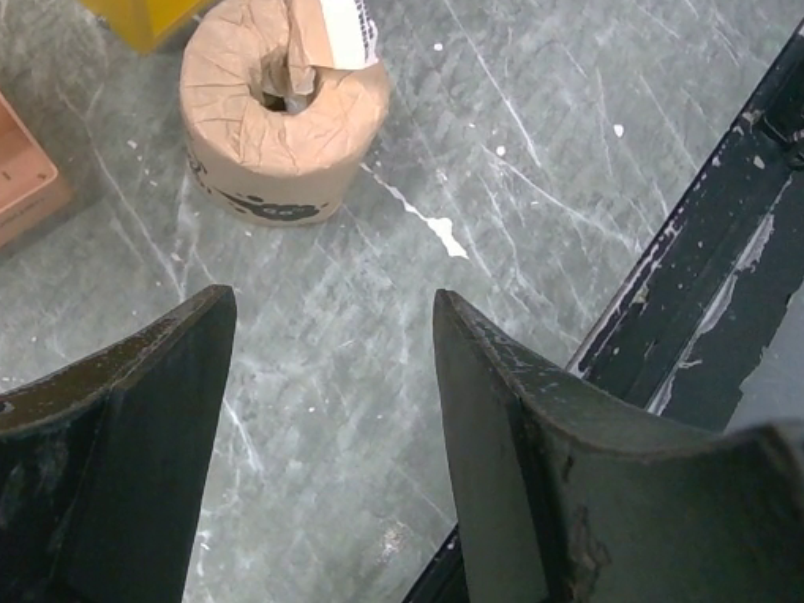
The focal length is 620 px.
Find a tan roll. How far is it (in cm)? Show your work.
Position in the image: (280, 168)
Edge pixels: (183, 57), (366, 150)
Size in pixels = sqrt((366 - 183)**2 + (150 - 57)**2) = 205 px
Physical size ~ 10.5 cm
Distance from the camera = focal length * physical size / size in pixels = 620 * 10.5 / 205 = 31.8 cm
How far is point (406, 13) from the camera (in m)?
0.483
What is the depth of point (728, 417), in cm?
44.5
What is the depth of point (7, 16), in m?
0.419
